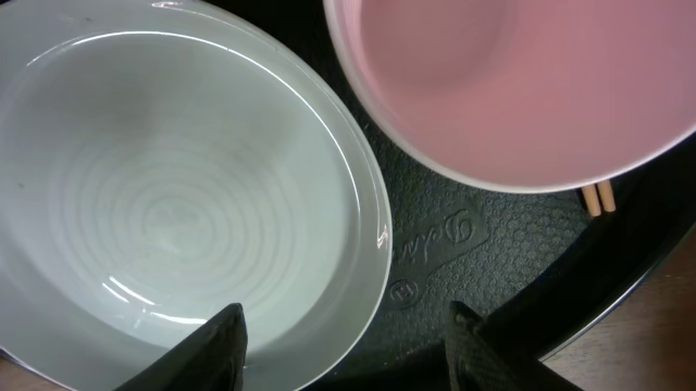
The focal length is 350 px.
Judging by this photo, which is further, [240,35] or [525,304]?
[525,304]

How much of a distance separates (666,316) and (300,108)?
0.711ft

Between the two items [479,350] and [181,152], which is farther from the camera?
[181,152]

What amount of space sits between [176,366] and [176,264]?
0.12 m

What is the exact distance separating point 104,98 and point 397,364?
0.18 metres

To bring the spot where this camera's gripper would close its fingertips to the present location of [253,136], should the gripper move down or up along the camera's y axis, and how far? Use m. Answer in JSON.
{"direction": "up", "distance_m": 0.057}

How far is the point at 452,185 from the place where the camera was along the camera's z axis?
15.4cm

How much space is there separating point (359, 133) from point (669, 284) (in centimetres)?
17.9

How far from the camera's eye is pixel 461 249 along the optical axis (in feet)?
0.54

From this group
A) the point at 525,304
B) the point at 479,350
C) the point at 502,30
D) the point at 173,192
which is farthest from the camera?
the point at 525,304

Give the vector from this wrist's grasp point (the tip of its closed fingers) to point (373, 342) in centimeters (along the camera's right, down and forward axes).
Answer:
(1.4, 4.2, 8.8)

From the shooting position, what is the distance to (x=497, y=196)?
15.6 centimetres

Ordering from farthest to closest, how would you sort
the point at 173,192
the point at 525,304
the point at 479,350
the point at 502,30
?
the point at 525,304 → the point at 173,192 → the point at 502,30 → the point at 479,350

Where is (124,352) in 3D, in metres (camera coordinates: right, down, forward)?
(-0.115, 0.080, 0.180)

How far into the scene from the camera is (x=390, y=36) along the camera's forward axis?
12.9 cm

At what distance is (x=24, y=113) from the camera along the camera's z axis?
0.441 feet

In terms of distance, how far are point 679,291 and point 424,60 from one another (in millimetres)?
180

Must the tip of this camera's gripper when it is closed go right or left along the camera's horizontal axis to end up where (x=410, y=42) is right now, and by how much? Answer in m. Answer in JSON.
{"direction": "right", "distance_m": 0.024}

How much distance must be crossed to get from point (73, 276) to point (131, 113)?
0.293 feet

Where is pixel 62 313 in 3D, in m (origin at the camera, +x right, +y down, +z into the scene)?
(-0.140, 0.057, 0.171)

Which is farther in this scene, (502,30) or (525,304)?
(525,304)

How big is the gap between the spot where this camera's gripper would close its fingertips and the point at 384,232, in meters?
0.06

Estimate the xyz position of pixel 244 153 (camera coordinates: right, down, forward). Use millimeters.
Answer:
(-42, -17, 141)

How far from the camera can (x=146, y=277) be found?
0.552 ft

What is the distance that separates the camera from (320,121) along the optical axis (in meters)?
0.14

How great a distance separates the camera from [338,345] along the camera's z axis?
16.5 cm

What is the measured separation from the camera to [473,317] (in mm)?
81
